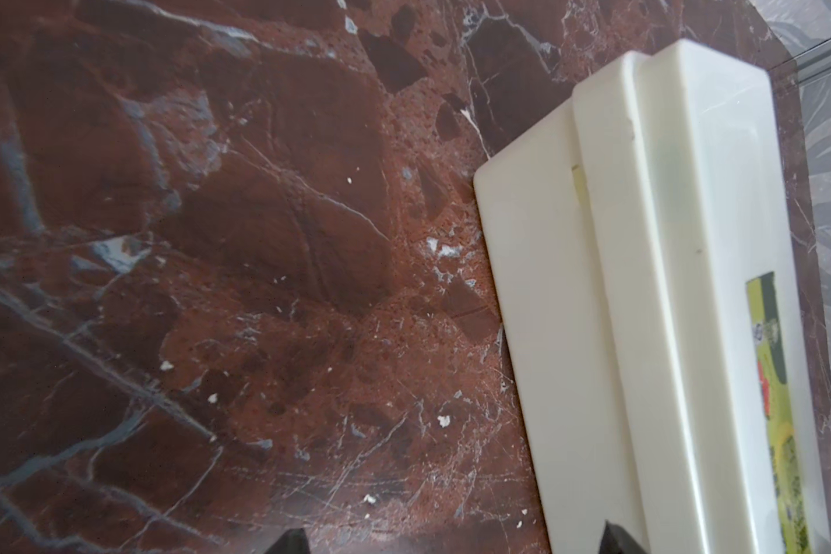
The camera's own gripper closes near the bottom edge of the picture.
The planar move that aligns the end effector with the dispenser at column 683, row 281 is 7.0 centimetres to the right and 4.5 centimetres up.
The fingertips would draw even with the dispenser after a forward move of 5.0 centimetres.
